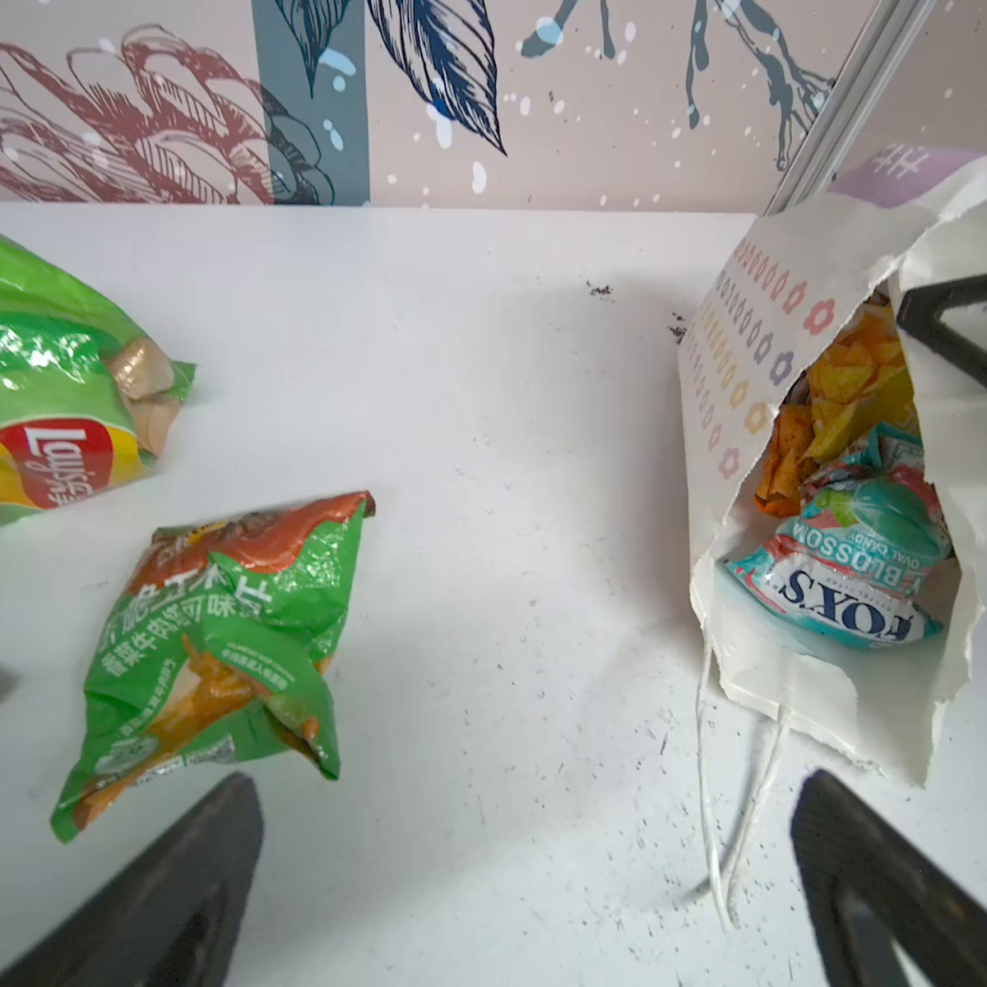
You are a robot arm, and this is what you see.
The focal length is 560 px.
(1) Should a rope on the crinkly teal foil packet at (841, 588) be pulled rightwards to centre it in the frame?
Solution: No
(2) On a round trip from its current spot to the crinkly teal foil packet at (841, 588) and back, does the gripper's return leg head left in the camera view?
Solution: Yes
